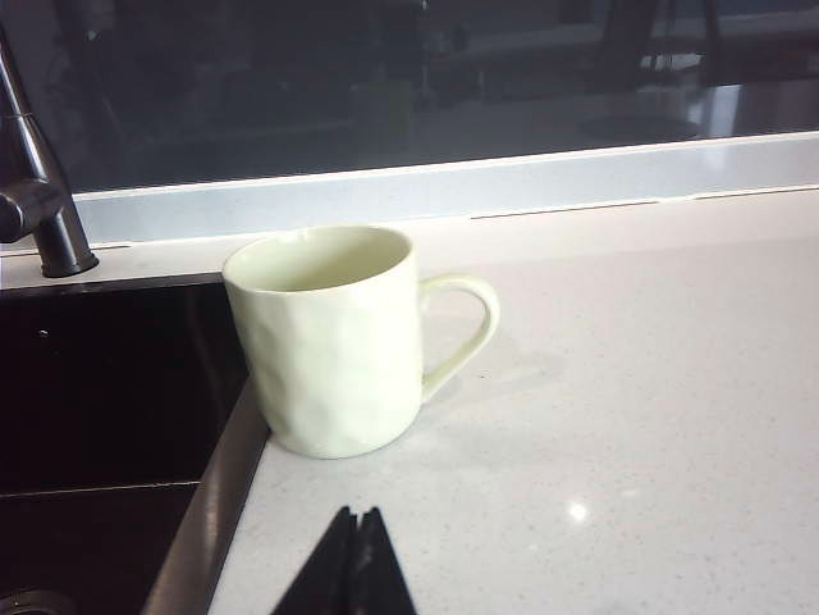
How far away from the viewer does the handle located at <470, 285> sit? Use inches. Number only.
11.4
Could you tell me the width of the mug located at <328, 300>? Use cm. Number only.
12.4
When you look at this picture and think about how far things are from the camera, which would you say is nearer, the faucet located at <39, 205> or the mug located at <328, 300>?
mug
